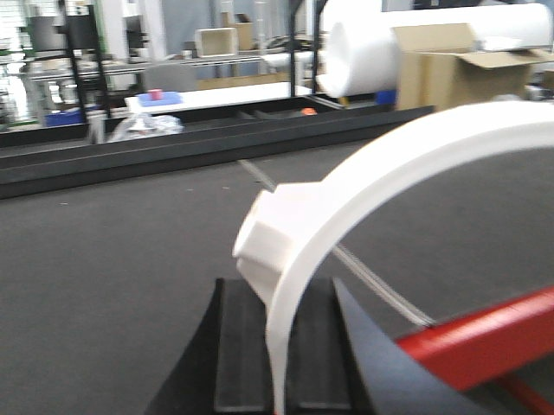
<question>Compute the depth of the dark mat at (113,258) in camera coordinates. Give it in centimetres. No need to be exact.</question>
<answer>82 cm</answer>
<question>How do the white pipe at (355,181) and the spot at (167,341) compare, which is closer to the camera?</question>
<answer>The white pipe at (355,181)</answer>
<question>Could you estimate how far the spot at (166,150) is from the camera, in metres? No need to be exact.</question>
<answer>1.20 m</answer>
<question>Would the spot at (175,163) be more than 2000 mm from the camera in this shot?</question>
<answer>No</answer>
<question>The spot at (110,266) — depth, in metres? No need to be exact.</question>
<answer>0.80 m</answer>
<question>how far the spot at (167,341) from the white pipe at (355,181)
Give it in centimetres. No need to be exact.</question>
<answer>59 cm</answer>
